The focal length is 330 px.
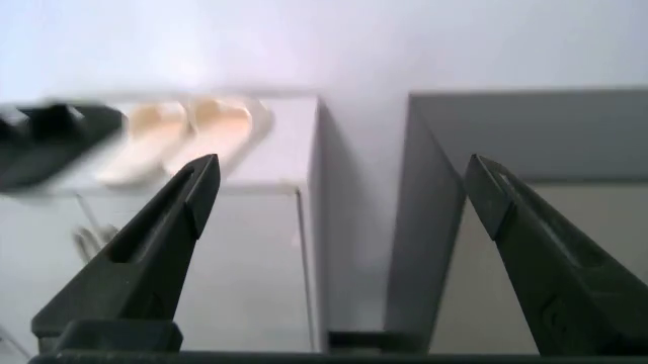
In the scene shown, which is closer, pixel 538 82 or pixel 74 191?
pixel 74 191

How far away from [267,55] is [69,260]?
0.502m

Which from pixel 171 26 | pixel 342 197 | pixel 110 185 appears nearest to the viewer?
pixel 110 185

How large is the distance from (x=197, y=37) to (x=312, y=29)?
0.222m

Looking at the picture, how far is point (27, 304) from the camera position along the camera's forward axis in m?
0.626

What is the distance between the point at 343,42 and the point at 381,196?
0.397 metres

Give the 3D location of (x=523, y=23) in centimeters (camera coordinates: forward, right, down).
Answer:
(62.1, 38.2, -29.8)

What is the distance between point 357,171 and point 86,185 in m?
0.553

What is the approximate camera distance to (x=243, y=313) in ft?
2.010

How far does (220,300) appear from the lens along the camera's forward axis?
0.588 m

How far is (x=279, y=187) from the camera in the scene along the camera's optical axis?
439 mm

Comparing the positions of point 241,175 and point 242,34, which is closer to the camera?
point 241,175

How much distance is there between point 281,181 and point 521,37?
56.2 cm

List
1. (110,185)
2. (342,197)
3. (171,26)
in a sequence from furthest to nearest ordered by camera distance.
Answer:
1. (342,197)
2. (171,26)
3. (110,185)

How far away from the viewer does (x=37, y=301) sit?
2.020 ft

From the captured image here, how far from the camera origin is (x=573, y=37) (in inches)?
25.20

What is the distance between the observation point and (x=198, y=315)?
0.622 m

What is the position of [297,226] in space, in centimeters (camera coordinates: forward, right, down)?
(48.0, -3.7, 6.7)

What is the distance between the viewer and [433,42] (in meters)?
0.643

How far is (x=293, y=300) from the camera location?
584 millimetres

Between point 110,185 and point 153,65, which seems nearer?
point 110,185

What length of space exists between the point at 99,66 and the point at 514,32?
82.9cm

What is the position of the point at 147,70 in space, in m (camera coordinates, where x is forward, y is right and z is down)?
(0.673, -0.360, -0.227)
